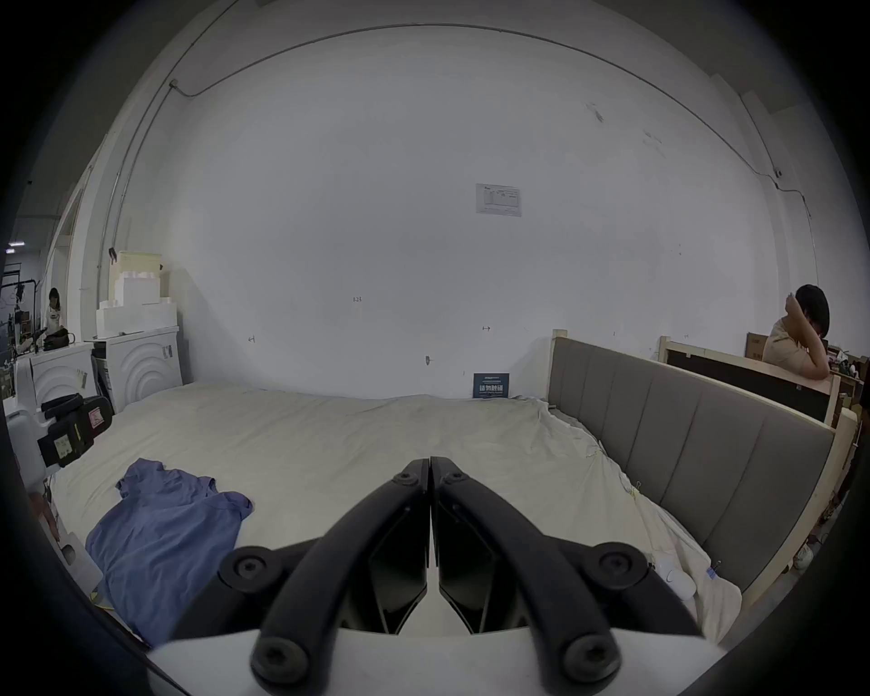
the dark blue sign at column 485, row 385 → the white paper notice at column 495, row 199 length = 91.8 centimetres
